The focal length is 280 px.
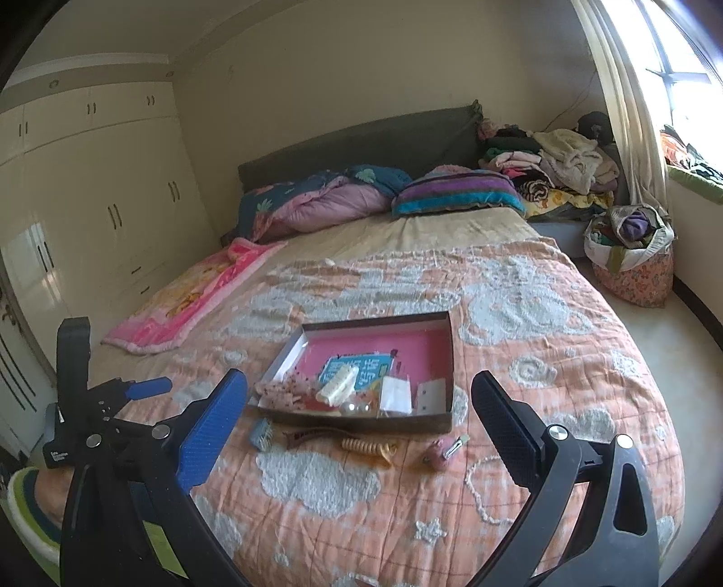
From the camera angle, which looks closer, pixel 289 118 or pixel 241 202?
pixel 241 202

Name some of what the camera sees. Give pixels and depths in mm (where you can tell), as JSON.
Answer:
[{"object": "white beaded strand", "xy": [479, 504]}, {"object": "blue clip", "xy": [259, 432], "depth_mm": 342}]

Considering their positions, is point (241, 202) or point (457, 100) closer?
point (241, 202)

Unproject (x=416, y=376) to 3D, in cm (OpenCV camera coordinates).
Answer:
(8.7, 12.2, 40.3)

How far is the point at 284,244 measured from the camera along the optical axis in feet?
4.64

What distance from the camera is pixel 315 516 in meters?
0.25

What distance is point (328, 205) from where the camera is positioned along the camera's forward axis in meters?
1.43

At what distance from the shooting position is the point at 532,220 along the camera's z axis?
4.308 feet

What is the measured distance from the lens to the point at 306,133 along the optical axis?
214.7 centimetres

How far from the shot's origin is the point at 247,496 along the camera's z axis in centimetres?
27.7

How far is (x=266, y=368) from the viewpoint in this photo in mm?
515

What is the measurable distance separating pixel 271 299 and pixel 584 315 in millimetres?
802

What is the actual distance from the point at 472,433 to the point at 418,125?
6.964ft

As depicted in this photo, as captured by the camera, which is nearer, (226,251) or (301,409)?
(301,409)

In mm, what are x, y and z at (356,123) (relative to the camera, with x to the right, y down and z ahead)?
(-25, -1461, 2033)

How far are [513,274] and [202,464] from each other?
2.244ft

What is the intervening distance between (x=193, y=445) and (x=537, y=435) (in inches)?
4.21

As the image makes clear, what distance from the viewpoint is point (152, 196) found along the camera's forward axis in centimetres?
203.5
